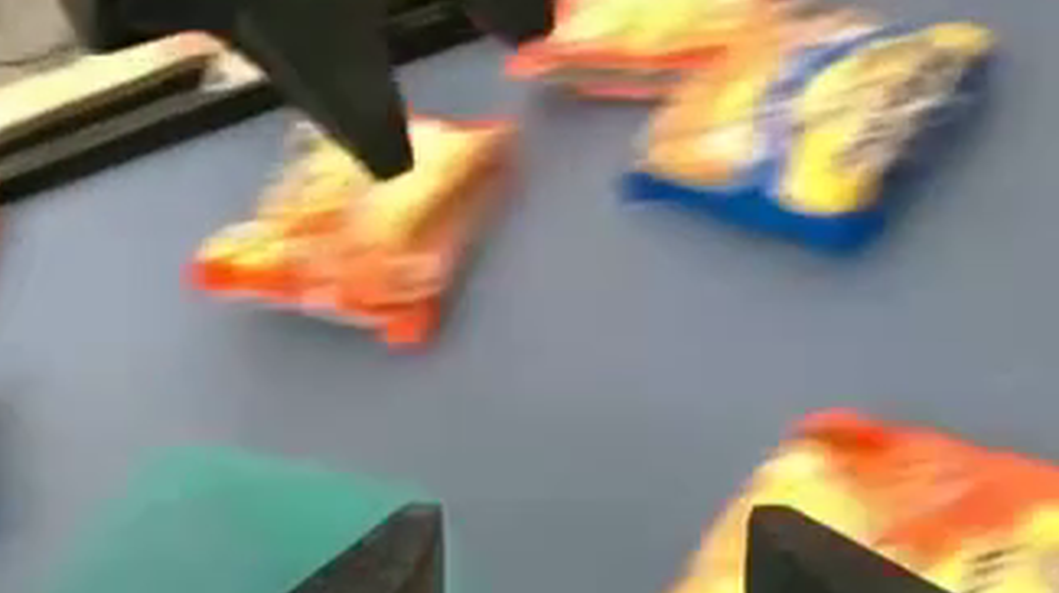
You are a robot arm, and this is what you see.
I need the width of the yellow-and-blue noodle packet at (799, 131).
Approx. 4.2 inches.
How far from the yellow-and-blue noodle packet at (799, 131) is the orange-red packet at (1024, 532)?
Approx. 7.6 inches.
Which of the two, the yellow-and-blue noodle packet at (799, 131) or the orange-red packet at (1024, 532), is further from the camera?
The yellow-and-blue noodle packet.
